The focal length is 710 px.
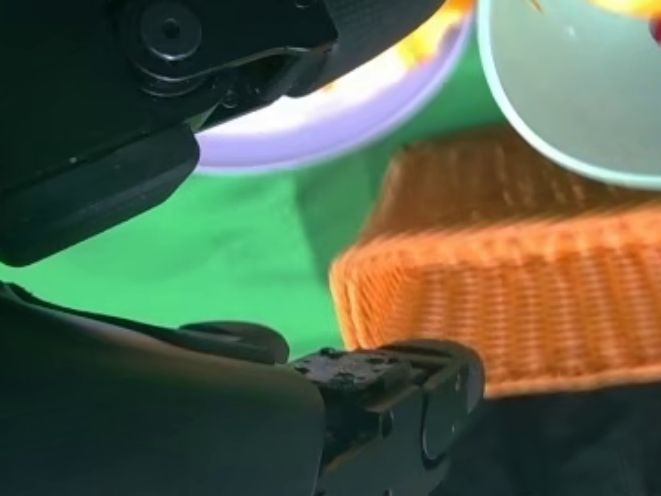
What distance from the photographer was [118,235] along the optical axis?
419 millimetres

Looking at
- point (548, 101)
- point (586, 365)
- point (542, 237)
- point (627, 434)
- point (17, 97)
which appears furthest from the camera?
point (627, 434)

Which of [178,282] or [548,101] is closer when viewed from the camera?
[548,101]

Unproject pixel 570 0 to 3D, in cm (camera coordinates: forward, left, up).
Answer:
(26.7, -9.2, 9.5)

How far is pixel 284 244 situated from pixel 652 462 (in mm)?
658

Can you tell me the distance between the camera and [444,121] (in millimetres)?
361

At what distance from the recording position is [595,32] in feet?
0.900

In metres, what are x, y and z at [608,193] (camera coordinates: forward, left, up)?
(0.309, -0.122, 0.024)

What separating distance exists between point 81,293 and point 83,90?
0.425 meters

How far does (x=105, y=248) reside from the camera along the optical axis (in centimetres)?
42.9

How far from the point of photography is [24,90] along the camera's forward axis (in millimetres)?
73

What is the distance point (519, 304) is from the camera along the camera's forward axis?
0.468m

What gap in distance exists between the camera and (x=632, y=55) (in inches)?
10.96

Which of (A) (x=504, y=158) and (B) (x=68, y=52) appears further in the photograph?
(A) (x=504, y=158)

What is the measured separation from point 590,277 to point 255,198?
0.233 meters

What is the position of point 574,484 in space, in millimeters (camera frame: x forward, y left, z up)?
(875, -299, -290)

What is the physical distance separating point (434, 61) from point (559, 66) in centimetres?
6.8

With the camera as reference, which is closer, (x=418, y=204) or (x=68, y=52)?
(x=68, y=52)

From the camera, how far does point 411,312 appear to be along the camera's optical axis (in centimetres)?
47.2

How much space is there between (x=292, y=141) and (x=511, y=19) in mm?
142

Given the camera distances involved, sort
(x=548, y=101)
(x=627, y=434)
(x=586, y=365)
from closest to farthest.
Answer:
1. (x=548, y=101)
2. (x=586, y=365)
3. (x=627, y=434)

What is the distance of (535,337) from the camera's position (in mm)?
463

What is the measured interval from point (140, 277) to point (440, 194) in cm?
22.0
